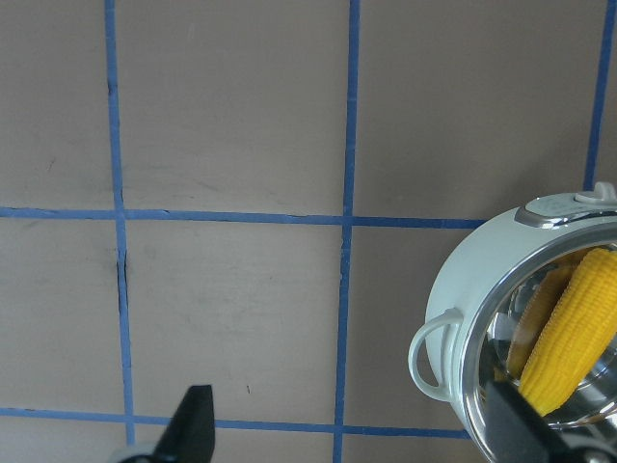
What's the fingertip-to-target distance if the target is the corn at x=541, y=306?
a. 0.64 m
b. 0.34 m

b

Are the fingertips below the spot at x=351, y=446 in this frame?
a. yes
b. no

b

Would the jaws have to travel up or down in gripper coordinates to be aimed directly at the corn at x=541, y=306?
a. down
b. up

a

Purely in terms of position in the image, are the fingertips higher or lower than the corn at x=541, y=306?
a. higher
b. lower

b

